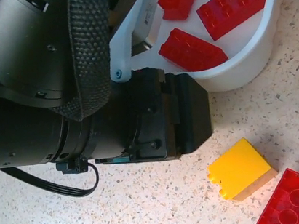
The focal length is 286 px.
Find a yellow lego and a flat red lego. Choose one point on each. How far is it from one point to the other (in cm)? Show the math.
Yellow lego: at (240, 169), depth ~ 21.7 cm
Flat red lego: at (295, 204), depth ~ 19.8 cm
Difference across the image ~ 3.9 cm
Depth difference = 21.7 - 19.8 = 1.9 cm
Distance = sqrt(difference across the image**2 + depth difference**2) = sqrt(3.9**2 + 1.9**2) = 4.3 cm
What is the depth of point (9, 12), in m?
0.091
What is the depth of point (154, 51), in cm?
32.5
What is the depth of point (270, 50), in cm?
23.6
